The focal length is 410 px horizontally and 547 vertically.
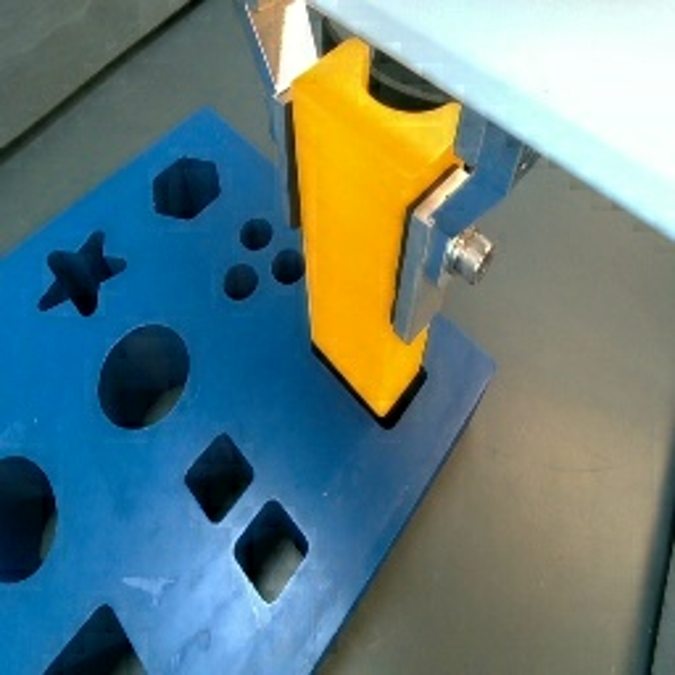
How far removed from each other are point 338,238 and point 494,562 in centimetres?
15.2

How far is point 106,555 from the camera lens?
163mm

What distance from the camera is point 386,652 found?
0.19 meters

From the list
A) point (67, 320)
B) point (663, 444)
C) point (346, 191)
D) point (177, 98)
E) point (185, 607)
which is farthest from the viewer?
point (177, 98)

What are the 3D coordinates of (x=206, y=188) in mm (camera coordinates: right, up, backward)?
(-81, 76, -273)

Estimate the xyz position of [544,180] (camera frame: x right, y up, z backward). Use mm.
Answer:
(169, 94, -322)

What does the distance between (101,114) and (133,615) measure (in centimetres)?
33.1

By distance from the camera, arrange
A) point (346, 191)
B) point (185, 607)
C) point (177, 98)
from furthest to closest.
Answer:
point (177, 98)
point (185, 607)
point (346, 191)

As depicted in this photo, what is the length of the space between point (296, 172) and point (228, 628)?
0.13 meters

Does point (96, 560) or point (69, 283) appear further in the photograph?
point (69, 283)

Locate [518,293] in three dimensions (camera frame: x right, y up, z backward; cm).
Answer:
(12.7, 2.3, -27.7)

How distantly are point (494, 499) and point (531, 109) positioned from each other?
188 millimetres

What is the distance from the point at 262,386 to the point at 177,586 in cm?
7.1

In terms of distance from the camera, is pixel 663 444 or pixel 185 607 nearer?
pixel 185 607

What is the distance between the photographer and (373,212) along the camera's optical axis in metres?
0.12

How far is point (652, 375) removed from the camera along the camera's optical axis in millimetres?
251

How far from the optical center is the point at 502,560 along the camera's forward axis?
0.681ft

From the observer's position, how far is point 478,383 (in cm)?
19.4

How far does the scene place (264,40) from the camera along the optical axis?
12.2 cm

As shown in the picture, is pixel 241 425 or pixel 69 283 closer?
pixel 241 425

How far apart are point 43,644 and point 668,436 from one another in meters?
0.31

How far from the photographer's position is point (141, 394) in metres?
0.23

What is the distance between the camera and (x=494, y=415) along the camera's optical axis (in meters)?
0.24
